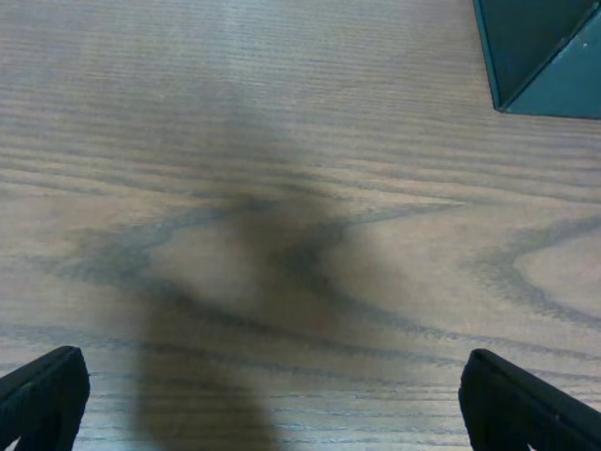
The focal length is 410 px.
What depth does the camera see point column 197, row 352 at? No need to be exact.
Approximately 19 centimetres.

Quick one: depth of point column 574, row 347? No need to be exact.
Approximately 22 centimetres.

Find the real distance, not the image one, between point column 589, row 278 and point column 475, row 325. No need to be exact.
Approximately 7 centimetres.

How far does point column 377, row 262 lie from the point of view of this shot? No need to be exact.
Approximately 22 centimetres.

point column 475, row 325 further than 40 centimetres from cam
Nope.

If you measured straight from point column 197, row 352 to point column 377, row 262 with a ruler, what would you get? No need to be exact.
Approximately 10 centimetres.

